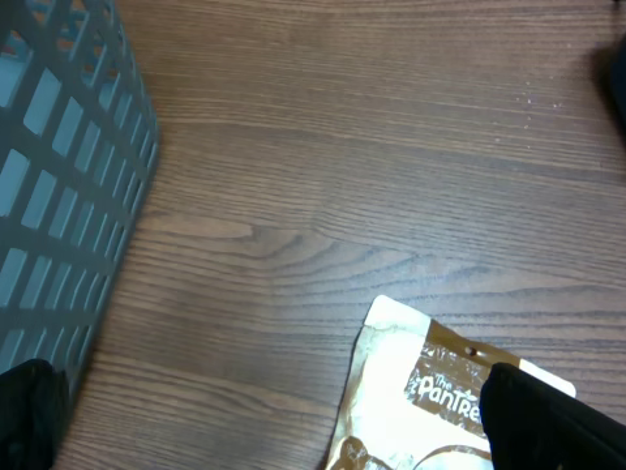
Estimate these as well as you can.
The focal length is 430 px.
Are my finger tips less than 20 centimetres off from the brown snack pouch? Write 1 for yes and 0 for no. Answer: 0
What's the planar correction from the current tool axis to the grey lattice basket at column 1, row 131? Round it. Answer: You'd go 10 centimetres to the left and 4 centimetres up.
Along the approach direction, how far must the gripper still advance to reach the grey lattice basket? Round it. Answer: Around 9 centimetres forward.
